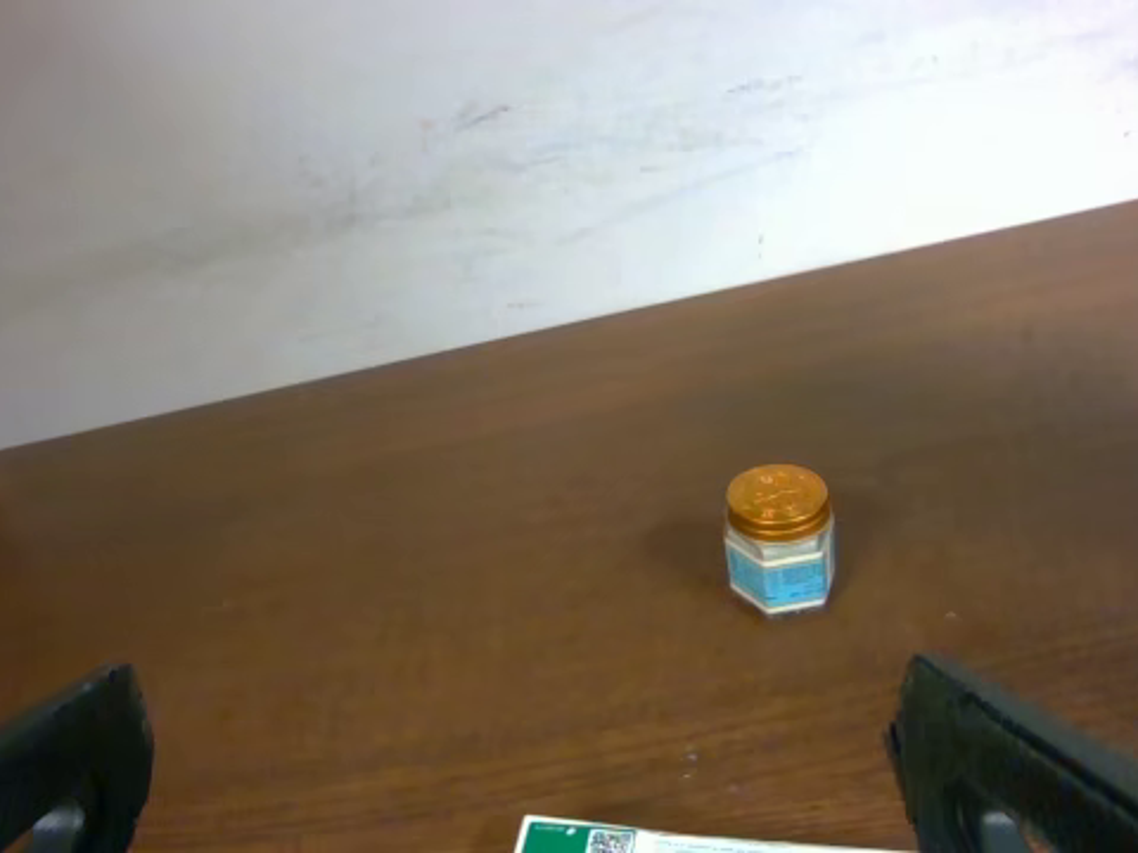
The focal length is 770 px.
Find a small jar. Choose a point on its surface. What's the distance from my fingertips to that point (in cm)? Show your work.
Where the fingertips would meet: pixel (521, 701), depth ≈ 9.5 cm
Small jar: pixel (781, 555), depth ≈ 30.0 cm
Forward = object depth - fingertip depth = 30.0 - 9.5 = 20.5 cm
Right of the fingertips ≈ 9.9 cm
Down from the fingertips ≈ 1.6 cm
Total distance = √(forward² + right² + down²) = √(20.5² + 9.9² + 1.6²) = 22.8 cm
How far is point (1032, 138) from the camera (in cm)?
56.1
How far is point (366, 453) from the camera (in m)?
0.52
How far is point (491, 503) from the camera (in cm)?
43.6
